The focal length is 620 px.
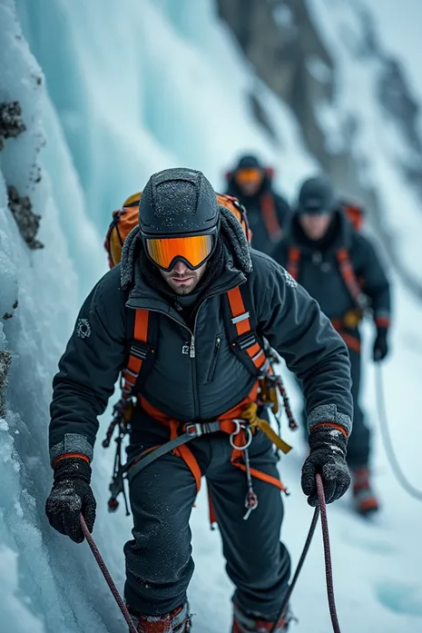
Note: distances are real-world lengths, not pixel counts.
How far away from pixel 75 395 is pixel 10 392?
26cm

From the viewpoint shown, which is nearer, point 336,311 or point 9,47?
point 9,47

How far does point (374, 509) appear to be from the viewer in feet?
14.1

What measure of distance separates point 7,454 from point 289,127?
1464 centimetres

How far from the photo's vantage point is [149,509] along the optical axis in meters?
1.99

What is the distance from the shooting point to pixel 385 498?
4755 millimetres

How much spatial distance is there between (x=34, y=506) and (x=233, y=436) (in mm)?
716

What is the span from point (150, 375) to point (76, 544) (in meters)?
0.67

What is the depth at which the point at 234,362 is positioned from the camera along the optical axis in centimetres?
209

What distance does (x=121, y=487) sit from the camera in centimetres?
222

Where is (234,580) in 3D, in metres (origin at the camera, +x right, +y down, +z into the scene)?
(0.09, 1.01, 2.39)

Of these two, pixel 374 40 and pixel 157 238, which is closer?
pixel 157 238

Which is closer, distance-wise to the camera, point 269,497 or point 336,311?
point 269,497

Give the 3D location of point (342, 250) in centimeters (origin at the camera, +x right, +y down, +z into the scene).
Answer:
(87, -44, 412)

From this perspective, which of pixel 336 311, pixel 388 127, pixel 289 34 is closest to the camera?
pixel 336 311

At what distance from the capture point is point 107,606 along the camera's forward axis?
2.18 meters

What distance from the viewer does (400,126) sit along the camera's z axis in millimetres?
20835

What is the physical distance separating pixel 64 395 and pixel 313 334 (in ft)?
2.75

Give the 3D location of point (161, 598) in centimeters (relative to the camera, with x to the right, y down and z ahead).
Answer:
(-15, 88, 195)

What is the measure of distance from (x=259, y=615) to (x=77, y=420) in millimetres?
1081

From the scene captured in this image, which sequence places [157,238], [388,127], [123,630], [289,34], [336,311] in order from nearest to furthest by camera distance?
[157,238] → [123,630] → [336,311] → [289,34] → [388,127]

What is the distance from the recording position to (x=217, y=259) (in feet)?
6.40

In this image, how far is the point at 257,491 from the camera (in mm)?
2232
